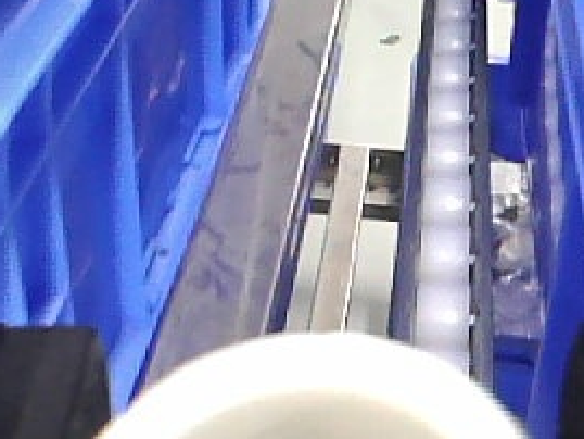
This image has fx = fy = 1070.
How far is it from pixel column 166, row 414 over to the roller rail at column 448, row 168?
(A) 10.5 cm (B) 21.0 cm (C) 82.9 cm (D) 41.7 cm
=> (D) 41.7 cm
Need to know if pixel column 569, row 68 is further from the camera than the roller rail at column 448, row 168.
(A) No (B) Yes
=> (A) No
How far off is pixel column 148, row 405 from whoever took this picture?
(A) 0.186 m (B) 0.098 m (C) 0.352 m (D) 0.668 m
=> (B) 0.098 m
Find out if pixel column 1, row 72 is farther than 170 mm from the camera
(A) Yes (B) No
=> (A) Yes
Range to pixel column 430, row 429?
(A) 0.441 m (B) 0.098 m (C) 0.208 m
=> (B) 0.098 m
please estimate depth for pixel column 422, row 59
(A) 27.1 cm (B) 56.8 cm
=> (B) 56.8 cm
